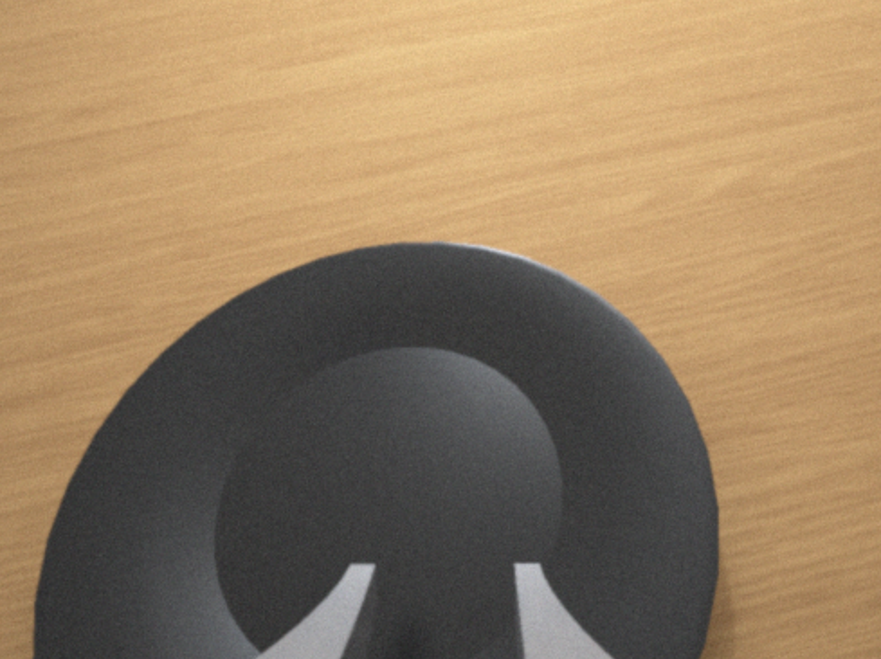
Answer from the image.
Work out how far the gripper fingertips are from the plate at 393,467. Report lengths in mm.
57 mm
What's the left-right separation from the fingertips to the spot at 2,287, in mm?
Left: 226 mm
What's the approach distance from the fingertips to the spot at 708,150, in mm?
183 mm
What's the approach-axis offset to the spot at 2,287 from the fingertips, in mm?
149 mm
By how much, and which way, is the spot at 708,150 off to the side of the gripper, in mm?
Right: 128 mm
